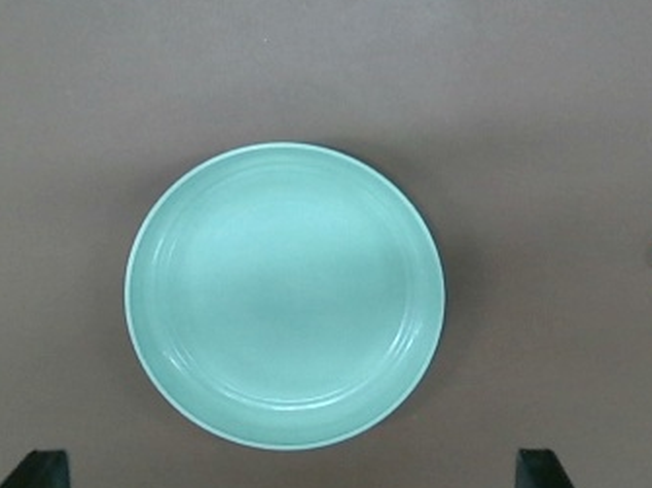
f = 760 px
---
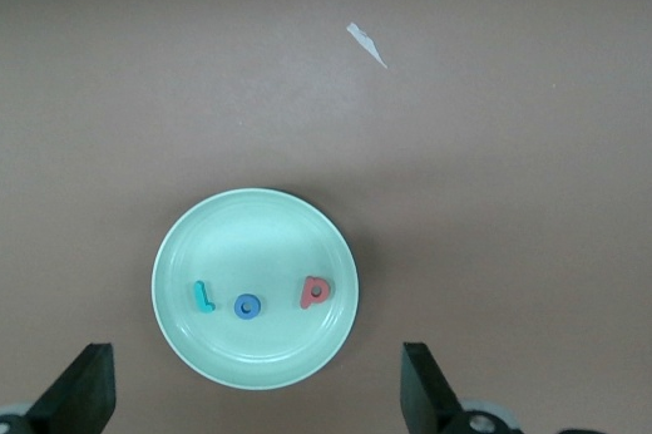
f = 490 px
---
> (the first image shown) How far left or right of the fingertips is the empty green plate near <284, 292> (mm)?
Maybe 27 millimeters to the left.
